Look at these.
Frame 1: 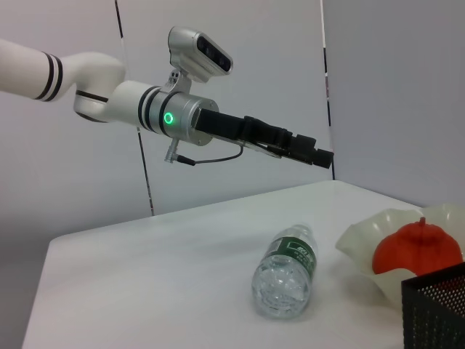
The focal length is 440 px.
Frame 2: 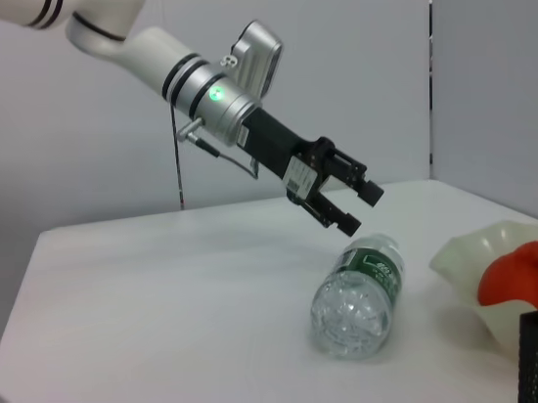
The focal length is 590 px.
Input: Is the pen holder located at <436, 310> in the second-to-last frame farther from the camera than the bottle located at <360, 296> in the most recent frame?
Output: no
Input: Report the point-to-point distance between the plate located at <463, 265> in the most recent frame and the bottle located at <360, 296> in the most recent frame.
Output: around 10.7 cm
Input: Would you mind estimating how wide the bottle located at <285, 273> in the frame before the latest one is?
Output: around 5.9 cm
